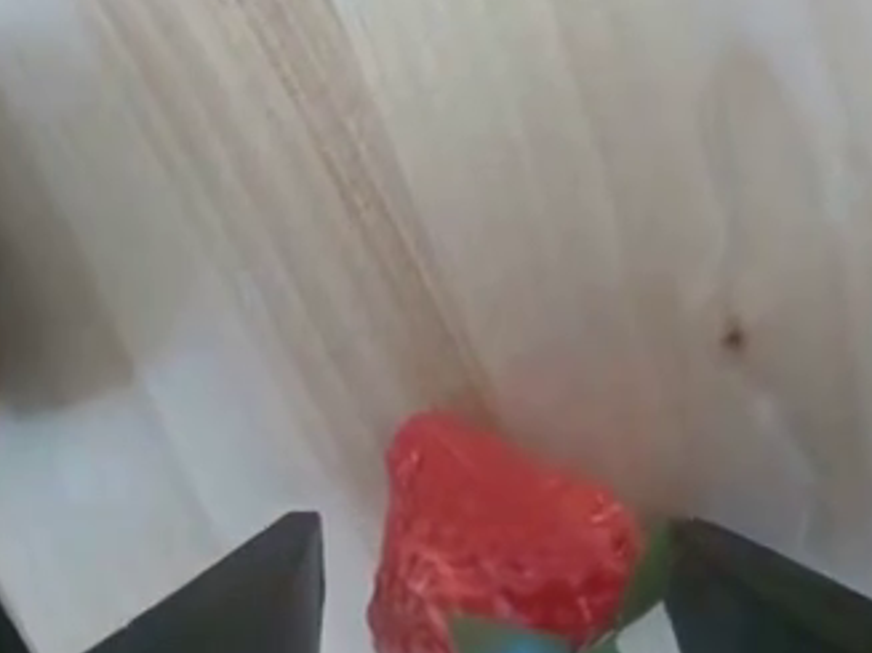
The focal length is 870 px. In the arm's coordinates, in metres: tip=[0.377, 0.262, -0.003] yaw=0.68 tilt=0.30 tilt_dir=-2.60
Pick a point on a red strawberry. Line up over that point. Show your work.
Red strawberry: pixel (510, 539)
Going straight down, the gripper lands at: (524, 559)
Gap right in the image ≈ 0.002 m
Gap up in the image ≈ 0.010 m
Image right, in the arm's axes = (cos(yaw), sin(yaw)) = (cos(0.68), sin(0.68)) = (0.778, 0.629)
Image up, in the arm's axes = (-sin(yaw), cos(yaw)) = (-0.629, 0.778)
Move = gap right * image right + gap up * image up = 0.002 * (0.778, 0.629) + 0.010 * (-0.629, 0.778) = (-0.005, 0.009) m
Goal = tip + move = (0.377, 0.262) + (-0.005, 0.009) = (0.372, 0.271) m
Distance to move = sqrt((-0.005)^2 + 0.009^2) = 0.010 m
Lined up to begin with (within 0.02 m)? 0.010 < 0.02, so yes
